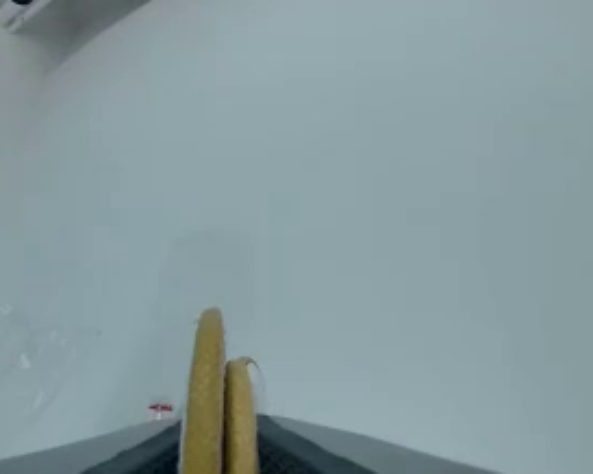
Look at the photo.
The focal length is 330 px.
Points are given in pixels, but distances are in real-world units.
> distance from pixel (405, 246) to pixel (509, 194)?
17.9 cm.
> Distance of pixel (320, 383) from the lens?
43.6 cm.
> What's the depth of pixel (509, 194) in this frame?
46.7 cm.
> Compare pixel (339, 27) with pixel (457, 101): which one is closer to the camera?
Pixel (457, 101).
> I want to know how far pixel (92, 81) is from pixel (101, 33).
53.5 cm.
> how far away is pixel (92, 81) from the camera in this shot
110.1 cm.
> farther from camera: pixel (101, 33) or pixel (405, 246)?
Pixel (101, 33).
